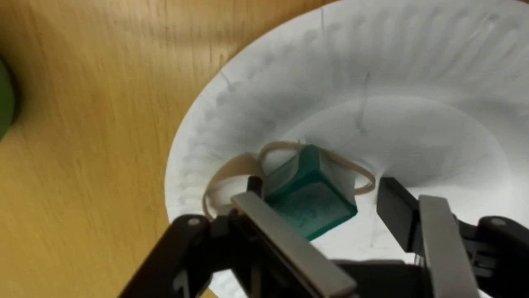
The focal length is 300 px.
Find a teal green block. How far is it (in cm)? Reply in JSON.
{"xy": [306, 198], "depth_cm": 13.4}
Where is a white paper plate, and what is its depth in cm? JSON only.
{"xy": [384, 79], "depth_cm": 13.6}
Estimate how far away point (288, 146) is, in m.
0.154
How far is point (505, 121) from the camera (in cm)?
14.1
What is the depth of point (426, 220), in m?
0.114
